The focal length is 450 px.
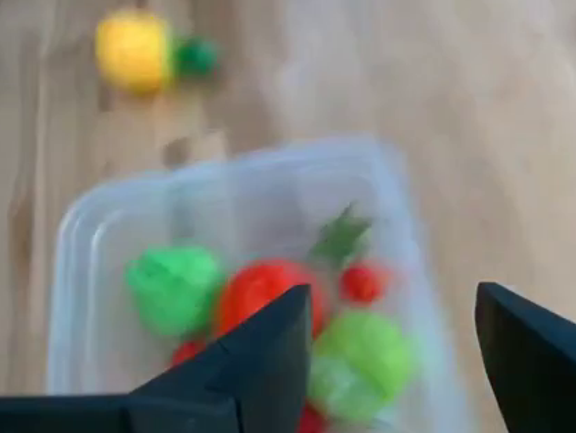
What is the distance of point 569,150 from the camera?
0.28 m

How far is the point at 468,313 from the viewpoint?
0.25 m

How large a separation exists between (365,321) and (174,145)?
0.606 feet

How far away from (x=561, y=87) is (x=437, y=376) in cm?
22.5

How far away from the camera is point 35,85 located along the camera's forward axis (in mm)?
368

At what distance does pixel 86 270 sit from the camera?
29.8cm

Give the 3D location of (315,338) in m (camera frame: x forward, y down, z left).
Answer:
(0.231, 0.063, -0.015)

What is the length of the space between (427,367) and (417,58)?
222 millimetres

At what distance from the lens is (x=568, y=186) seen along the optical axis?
10.59 inches

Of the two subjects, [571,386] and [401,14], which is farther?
[401,14]

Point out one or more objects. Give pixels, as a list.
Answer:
- red tomato (263, 296)

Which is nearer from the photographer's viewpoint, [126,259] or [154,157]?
[126,259]

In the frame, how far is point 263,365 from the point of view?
6.8 cm

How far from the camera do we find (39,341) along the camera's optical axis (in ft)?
0.94

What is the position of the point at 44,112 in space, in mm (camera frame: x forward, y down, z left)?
(355, -75, 175)

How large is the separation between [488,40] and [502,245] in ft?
0.55

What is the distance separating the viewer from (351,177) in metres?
0.30

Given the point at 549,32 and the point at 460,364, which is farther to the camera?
the point at 549,32
